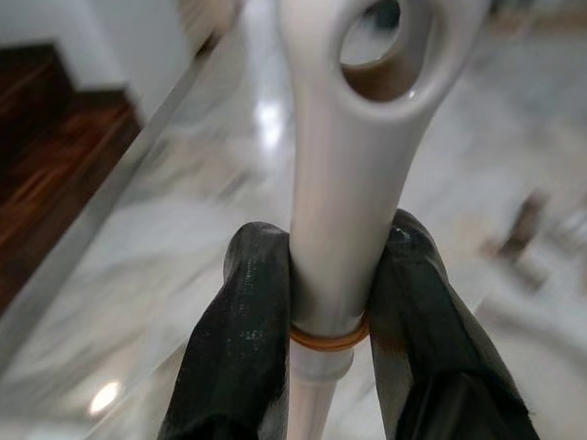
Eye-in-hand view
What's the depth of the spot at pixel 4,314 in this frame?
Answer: 91.1 centimeters
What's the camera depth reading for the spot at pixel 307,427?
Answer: 13.7 centimeters
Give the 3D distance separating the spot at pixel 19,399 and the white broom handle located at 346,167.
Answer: 111.3 centimeters
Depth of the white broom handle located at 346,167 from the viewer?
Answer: 6.3 centimeters
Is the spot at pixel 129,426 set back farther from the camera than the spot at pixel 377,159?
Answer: Yes
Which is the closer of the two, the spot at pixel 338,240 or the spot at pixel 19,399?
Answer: The spot at pixel 338,240
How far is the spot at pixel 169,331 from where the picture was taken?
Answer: 95.1 centimeters
